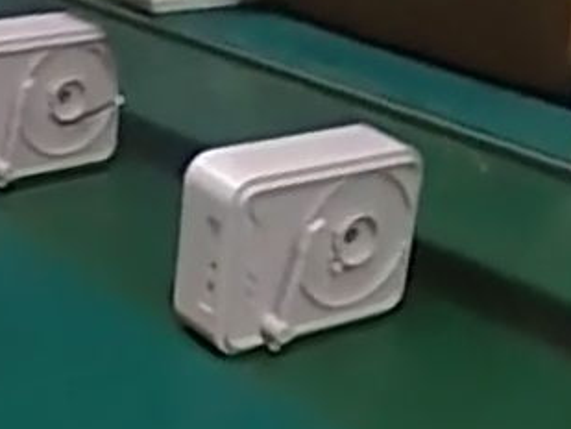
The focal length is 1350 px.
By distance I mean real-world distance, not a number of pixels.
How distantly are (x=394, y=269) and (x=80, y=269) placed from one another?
0.189 meters

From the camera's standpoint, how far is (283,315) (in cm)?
68.0

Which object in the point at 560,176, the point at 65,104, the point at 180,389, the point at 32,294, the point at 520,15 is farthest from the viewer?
the point at 520,15

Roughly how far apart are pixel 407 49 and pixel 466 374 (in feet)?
1.855

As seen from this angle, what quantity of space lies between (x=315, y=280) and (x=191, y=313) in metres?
0.065

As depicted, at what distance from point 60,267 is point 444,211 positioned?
13.56 inches

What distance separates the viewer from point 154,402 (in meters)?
0.639

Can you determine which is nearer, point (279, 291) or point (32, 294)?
point (279, 291)

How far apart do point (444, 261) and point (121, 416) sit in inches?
9.50

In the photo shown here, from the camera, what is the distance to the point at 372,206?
0.701 metres

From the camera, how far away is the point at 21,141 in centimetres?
84.6

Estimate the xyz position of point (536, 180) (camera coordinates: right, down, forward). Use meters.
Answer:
(0.180, -0.024, 0.993)

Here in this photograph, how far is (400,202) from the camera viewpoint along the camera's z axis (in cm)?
72.3

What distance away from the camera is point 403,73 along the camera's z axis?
117.0 cm

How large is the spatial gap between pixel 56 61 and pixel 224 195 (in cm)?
23.8

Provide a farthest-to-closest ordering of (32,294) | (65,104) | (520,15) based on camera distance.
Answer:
(520,15), (65,104), (32,294)

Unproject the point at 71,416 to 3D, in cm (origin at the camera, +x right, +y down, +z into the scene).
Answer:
(-10.0, 9.5, 62.4)

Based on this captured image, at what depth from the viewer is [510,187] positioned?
1000mm

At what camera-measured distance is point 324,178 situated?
0.680 m

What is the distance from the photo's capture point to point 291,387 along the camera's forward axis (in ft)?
2.171

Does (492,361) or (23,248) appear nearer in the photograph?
(492,361)

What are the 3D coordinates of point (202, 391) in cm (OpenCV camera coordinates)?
(-4.0, 8.5, 64.9)

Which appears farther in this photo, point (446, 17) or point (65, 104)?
point (446, 17)
